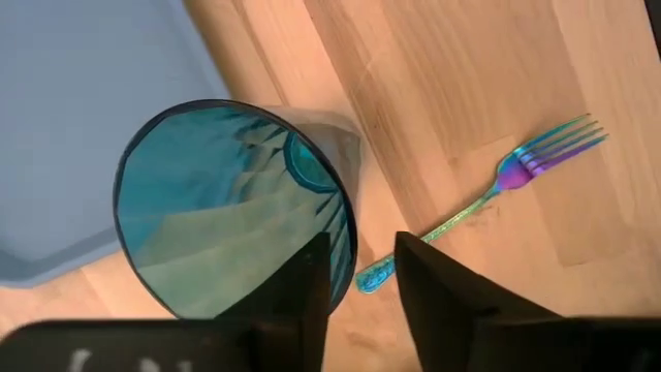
Operator: After mirroring the image top-to-bottom, which would appear higher, the handle at (375, 274) or the fork at (574, 135)?
Robot: The handle
Operator: Suppose the fork at (574, 135) moved straight down the image without any sideways drift. Would it end up in the left half of the frame?
Robot: No
Operator: If the fork at (574, 135) tows the handle at (375, 274) behind it, which way is the pair heading in the image, right or left?
Robot: Right
